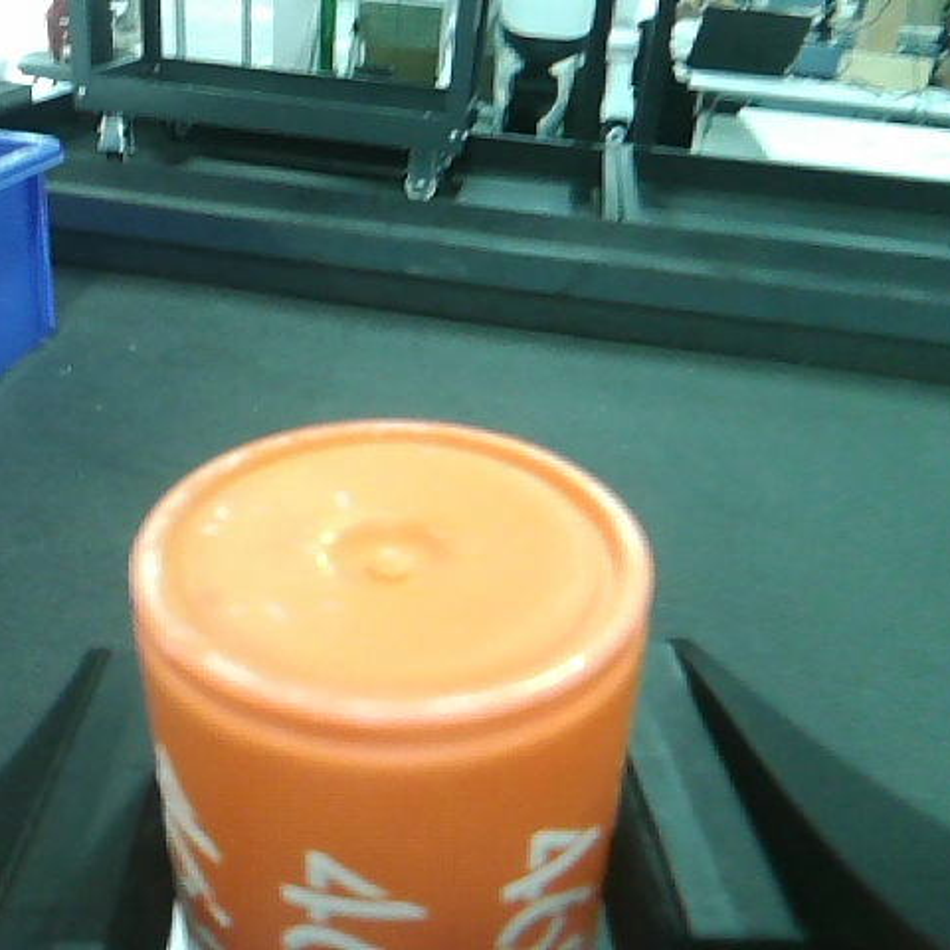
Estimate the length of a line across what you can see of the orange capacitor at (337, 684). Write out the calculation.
Physical size ~ 4.2 cm
Edge pixels: (145, 684), (638, 684)
Size in the image = 638 - 145 = 493 px
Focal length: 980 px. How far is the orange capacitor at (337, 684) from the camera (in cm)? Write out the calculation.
Distance from the camera = focal length * physical size / size in the image = 980 * 4.2 / 493 = 8.3 cm
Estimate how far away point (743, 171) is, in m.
1.836
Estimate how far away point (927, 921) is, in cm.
6.2
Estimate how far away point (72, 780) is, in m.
0.088
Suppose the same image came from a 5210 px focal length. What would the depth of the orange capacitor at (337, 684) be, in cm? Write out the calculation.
Distance from the camera = focal length * physical size / size in the image = 5210 * 4.2 / 493 = 44.4 cm
